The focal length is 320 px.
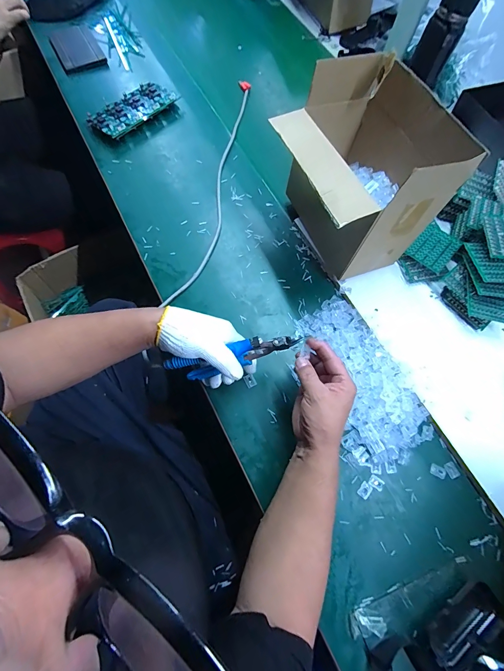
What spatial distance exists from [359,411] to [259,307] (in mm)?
239

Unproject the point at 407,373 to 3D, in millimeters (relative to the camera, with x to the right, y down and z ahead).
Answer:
(245, 60, 501)

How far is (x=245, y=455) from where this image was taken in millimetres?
476

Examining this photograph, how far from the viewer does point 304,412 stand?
40.8cm

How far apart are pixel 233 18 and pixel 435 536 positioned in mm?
1551

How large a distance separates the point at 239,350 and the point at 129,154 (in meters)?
0.538

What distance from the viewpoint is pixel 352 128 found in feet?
1.857

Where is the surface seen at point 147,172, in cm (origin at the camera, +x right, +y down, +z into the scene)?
(-22.0, -34.3, 67.1)

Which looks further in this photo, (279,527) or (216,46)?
(216,46)

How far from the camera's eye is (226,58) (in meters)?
1.092

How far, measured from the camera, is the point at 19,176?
83.5 centimetres

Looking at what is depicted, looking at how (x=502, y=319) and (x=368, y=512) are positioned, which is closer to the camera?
(x=368, y=512)

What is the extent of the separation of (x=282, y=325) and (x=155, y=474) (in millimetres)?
335

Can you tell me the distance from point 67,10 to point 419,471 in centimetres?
136.5

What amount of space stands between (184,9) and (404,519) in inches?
62.64

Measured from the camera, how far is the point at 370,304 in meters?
0.571

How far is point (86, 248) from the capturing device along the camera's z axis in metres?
1.005

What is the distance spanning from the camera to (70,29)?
31.55 inches

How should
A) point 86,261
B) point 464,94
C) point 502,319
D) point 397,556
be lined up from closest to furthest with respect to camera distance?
point 397,556, point 502,319, point 464,94, point 86,261

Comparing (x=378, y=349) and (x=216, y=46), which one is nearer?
(x=378, y=349)

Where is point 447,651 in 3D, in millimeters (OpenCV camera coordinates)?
(241, 391, 393)

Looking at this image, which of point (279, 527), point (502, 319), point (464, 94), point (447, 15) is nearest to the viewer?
point (279, 527)

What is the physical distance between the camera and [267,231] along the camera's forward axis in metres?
0.632
